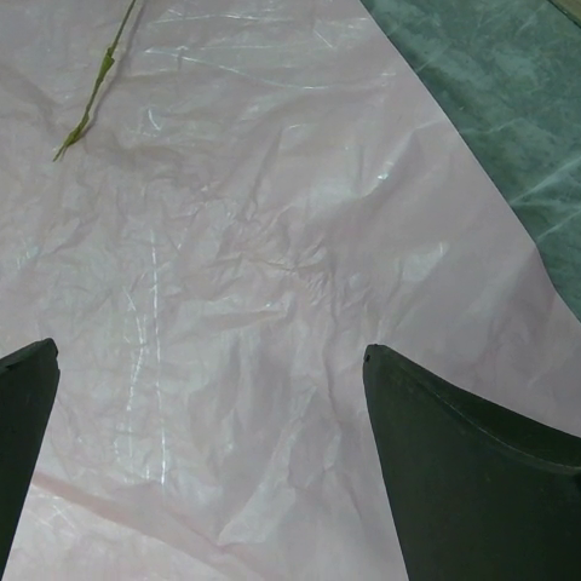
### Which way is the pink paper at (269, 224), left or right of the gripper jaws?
right

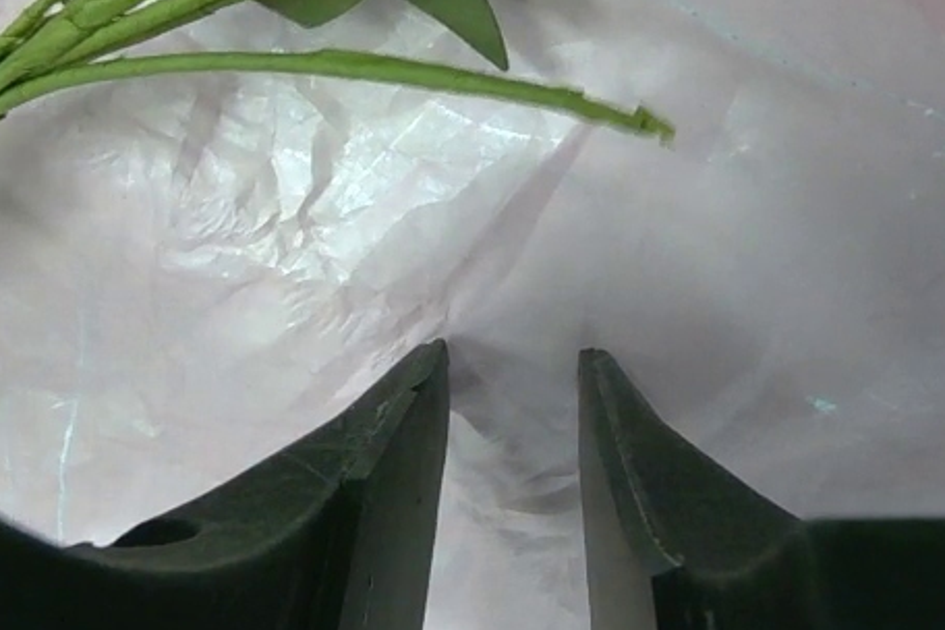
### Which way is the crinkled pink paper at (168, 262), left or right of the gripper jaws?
left

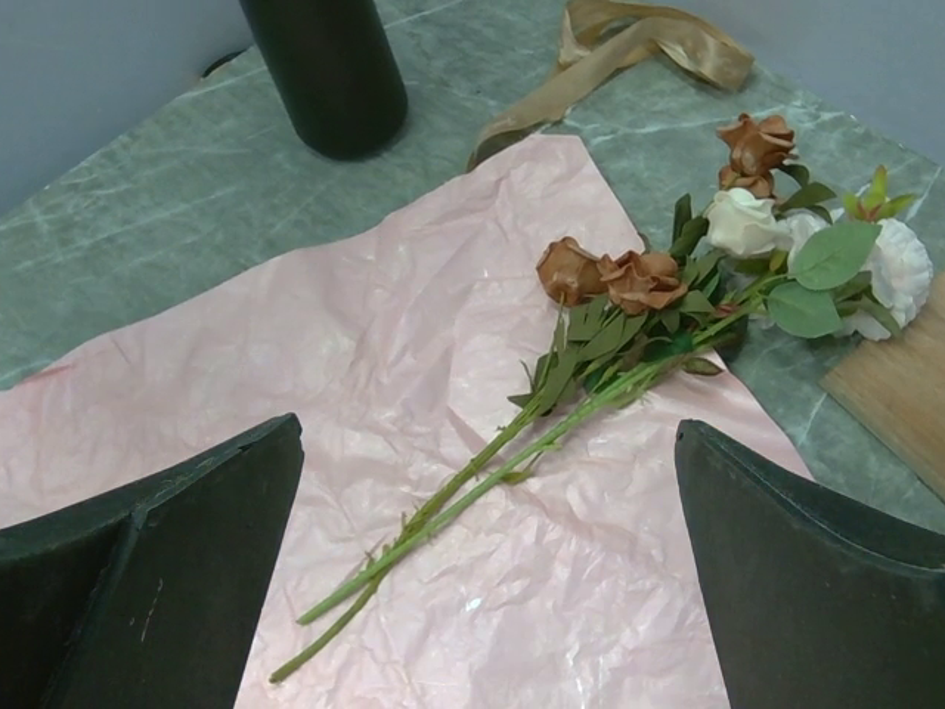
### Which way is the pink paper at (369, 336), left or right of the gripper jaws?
left

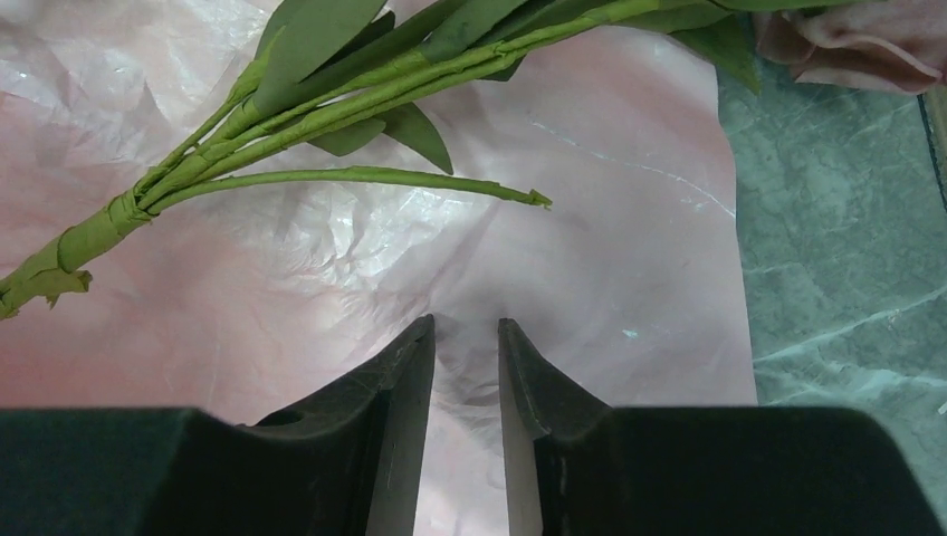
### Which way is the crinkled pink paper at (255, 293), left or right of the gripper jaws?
left

